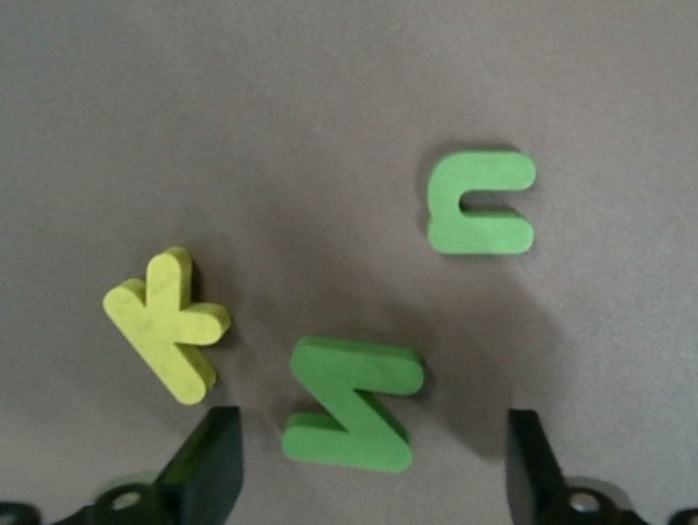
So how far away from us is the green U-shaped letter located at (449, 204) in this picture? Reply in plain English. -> Measured from the camera, the green U-shaped letter located at (449, 204) is 0.139 metres away.
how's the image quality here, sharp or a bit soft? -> It's a bit soft and grainy, but everything is still easy to make out.
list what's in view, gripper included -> Two green letters, one yellow letter, a grey surface and two black gripper fingers.
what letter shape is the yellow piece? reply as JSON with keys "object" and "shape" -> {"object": "yellow piece", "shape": "K"}
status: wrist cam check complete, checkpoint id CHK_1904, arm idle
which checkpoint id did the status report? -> CHK_1904
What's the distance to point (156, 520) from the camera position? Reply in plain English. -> The estimated depth of point (156, 520) from the camera is 0.112 metres.
